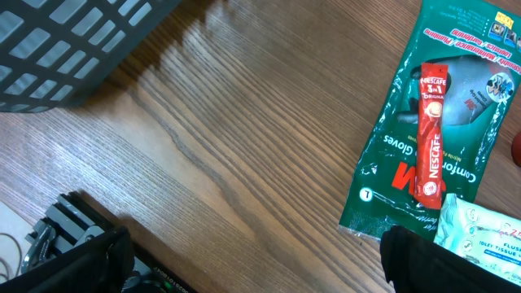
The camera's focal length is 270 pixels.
Which way should the camera pan to bring the pale tissue pack to the centre of the view, left or right? -> right
If the photo is cropped starting at the lower edge, would the packet at (464, 37) be removed before the pale tissue pack? -> no
